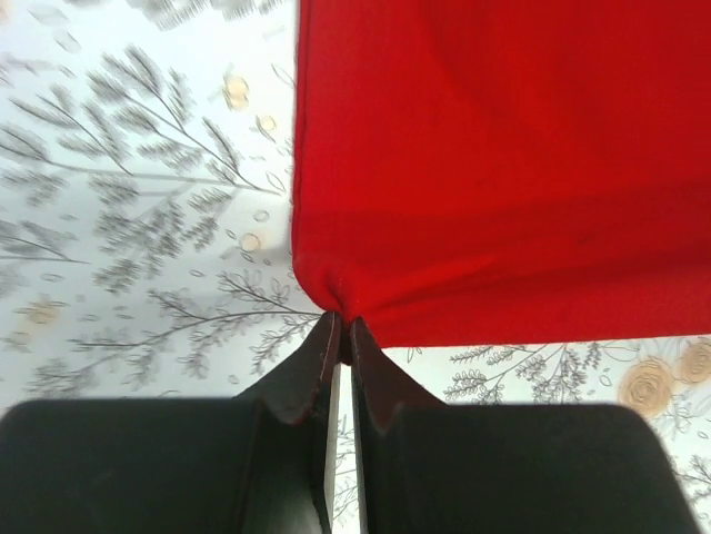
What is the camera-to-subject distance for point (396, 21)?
0.20 metres

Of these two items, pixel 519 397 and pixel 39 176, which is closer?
pixel 39 176

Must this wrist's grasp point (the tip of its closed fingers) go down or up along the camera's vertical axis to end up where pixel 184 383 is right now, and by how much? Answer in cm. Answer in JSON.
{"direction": "down", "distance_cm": 3.5}

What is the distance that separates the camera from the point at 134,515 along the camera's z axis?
0.094 ft

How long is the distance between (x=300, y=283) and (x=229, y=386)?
6.1 centimetres

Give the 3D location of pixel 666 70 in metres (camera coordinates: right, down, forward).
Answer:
(0.163, -0.102, 0.220)

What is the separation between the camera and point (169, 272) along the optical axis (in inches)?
7.80

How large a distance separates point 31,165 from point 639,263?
0.30 m

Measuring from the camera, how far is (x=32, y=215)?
18.4cm

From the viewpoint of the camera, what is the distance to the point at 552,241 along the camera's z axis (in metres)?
0.22

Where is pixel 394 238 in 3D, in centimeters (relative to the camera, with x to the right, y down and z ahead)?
(2.3, -1.5, 20.9)

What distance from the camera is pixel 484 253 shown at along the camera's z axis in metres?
0.21

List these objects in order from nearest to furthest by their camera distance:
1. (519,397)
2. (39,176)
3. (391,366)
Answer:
(391,366), (39,176), (519,397)

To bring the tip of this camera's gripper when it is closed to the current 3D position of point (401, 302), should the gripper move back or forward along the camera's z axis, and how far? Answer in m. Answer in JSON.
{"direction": "forward", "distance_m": 0.061}

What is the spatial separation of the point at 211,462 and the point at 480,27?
0.22 metres

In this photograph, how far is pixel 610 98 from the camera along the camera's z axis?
0.22 m

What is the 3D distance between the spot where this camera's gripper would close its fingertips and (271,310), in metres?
0.07

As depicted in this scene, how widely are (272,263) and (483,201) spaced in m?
0.11

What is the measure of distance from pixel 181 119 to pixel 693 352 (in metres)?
0.32

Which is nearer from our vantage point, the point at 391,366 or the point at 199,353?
the point at 391,366

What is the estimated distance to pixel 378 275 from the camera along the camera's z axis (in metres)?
0.20

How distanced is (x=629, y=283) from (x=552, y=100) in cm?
10.8

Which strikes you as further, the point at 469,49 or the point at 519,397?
the point at 519,397

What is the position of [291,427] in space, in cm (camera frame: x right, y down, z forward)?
(-0.7, 2.0, 5.6)

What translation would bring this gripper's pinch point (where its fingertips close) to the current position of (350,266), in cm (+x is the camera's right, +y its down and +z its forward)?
(0.3, -2.0, 5.1)

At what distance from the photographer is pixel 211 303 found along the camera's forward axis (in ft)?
0.67

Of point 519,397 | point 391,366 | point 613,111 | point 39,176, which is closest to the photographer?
point 391,366
